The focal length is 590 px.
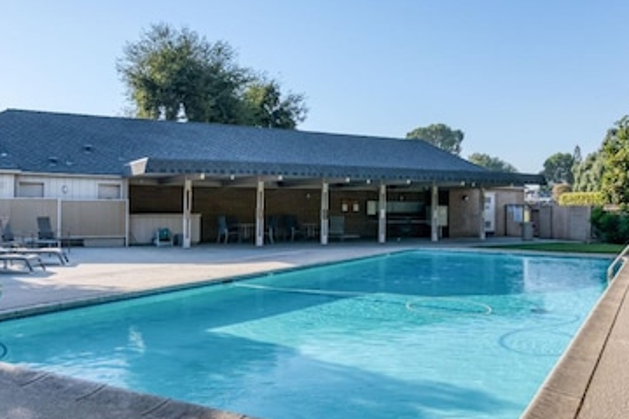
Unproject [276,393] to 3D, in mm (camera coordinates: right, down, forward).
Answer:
(-370, 1821, 5846)

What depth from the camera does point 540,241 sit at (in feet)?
72.7

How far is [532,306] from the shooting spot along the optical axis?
33.5ft

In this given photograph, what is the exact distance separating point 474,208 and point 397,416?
20.0 meters

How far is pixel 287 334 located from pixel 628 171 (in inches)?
779

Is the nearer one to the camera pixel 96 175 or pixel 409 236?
pixel 96 175

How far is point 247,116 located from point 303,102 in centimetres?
757

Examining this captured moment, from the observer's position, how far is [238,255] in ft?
52.0

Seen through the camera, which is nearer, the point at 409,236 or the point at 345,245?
the point at 345,245

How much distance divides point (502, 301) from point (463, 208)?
46.9 ft

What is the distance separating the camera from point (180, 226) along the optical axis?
20.0 meters

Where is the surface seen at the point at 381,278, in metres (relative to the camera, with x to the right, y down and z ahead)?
(1.53, 1.57, 13.39)

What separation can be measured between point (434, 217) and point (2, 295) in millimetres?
16061

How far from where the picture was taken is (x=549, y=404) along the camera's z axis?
3939mm

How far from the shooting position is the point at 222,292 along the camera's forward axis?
10.8 meters

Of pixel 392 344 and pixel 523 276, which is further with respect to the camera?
pixel 523 276

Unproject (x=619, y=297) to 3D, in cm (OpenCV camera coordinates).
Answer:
(462, 134, 890)

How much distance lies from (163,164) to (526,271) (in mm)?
9846

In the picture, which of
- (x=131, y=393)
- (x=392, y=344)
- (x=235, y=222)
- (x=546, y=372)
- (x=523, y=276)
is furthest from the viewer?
(x=235, y=222)

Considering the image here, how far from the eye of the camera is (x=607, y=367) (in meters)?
4.97

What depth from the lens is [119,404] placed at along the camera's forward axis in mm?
3904

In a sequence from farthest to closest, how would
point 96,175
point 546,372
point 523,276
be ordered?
point 96,175 → point 523,276 → point 546,372

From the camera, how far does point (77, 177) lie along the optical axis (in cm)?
1845
